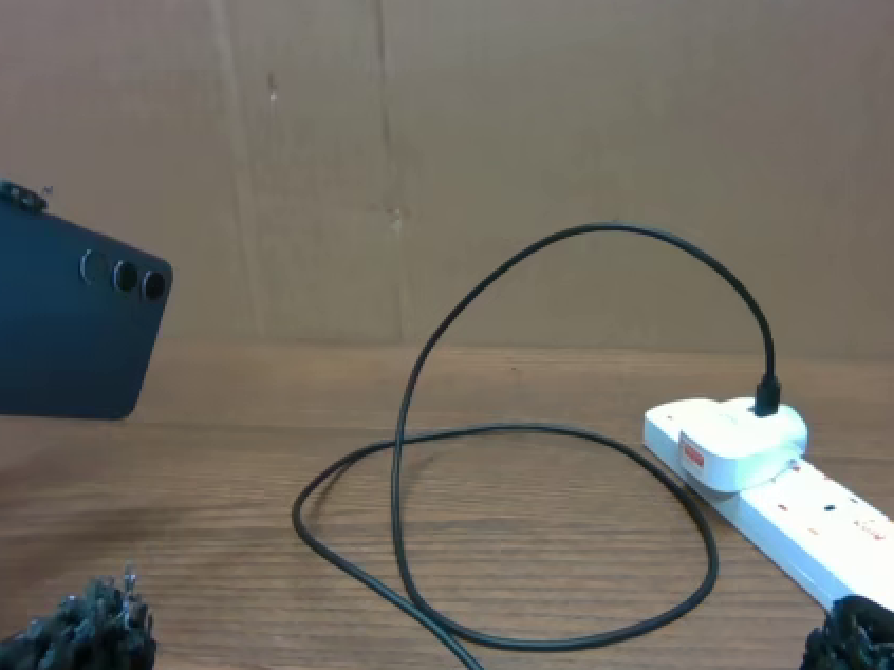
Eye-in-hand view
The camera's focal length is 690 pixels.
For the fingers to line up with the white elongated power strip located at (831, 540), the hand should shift 16.6 cm to the right.
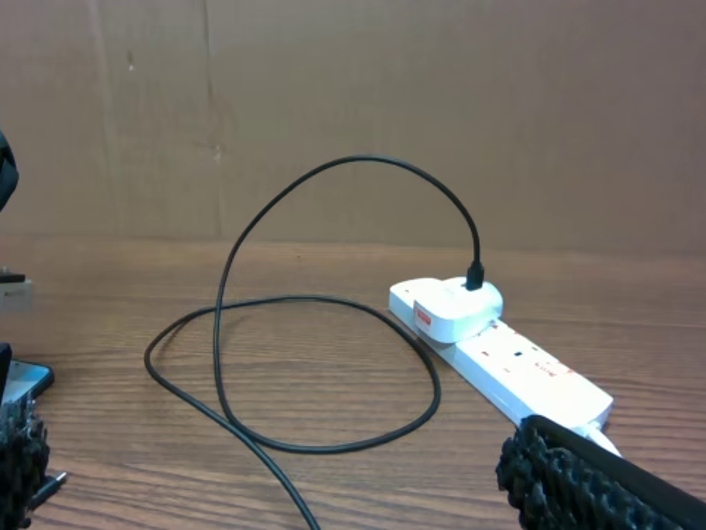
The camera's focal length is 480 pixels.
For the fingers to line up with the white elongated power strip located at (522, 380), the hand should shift 16.6 cm to the right.
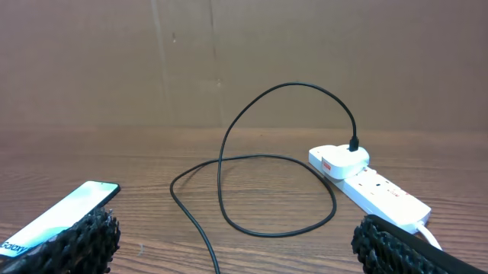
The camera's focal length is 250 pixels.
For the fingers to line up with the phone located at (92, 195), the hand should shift 25.1 cm to the left.
